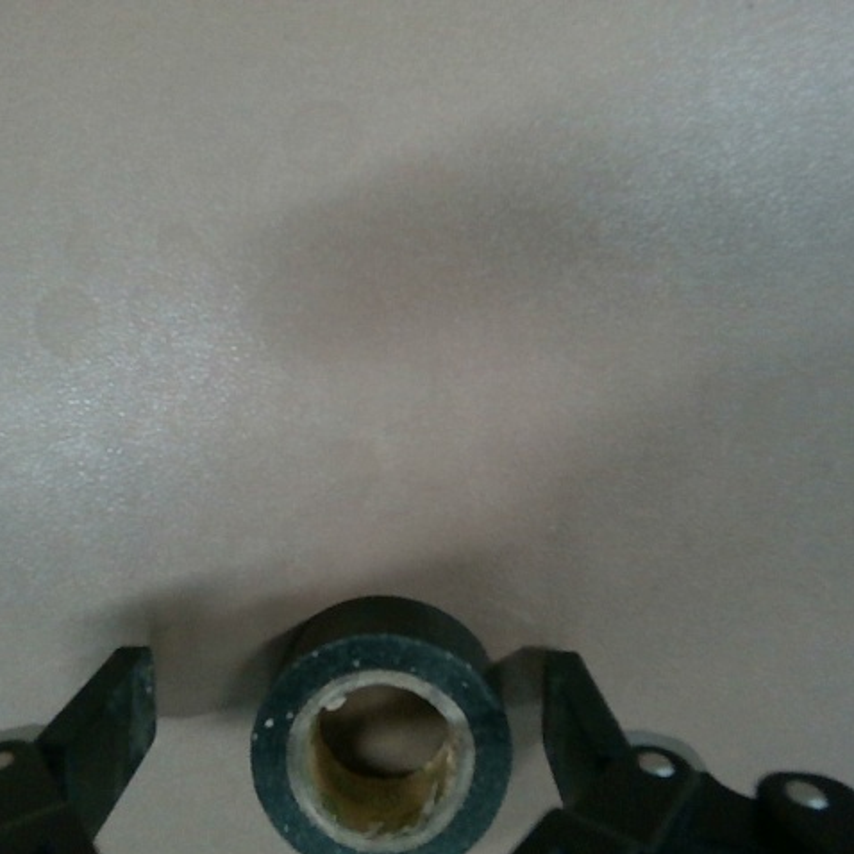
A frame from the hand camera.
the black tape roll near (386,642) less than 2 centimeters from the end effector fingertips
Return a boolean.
false
